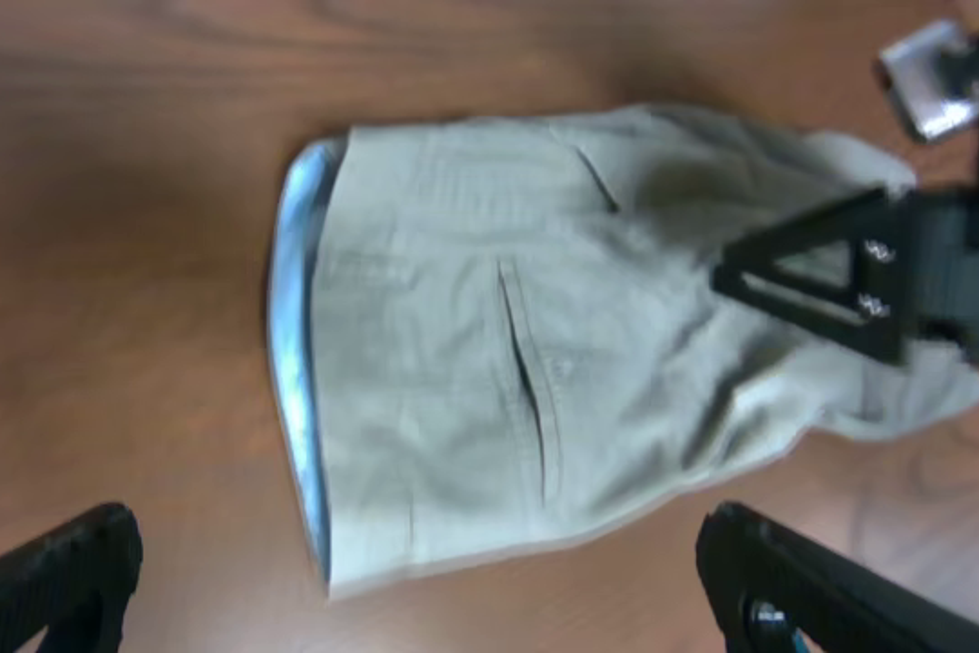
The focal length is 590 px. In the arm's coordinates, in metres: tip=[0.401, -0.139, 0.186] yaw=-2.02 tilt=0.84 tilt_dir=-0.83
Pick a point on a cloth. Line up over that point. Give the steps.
Cloth: at (550, 389)
Where the gripper would land: (260, 519)
Offset right in the image: about 0.156 m
Offset up in the image: about 0.072 m
Image right, in the arm's axes = (cos(yaw), sin(yaw)) = (cos(-2.02), sin(-2.02)) = (-0.434, -0.901)
Image up, in the arm's axes = (-sin(yaw), cos(yaw)) = (0.901, -0.434)
Move = offset right * image right + offset up * image up = 0.156 * (-0.434, -0.901) + 0.072 * (0.901, -0.434) = (-0.003, -0.172) m
Target = tip + move = (0.401, -0.139) + (-0.003, -0.172) = (0.398, -0.311) m
Length of the move = sqrt((-0.003)^2 + (-0.172)^2) = 0.172 m
Lined up before moving (within 0.02 m)? 0.172 >= 0.02, so no
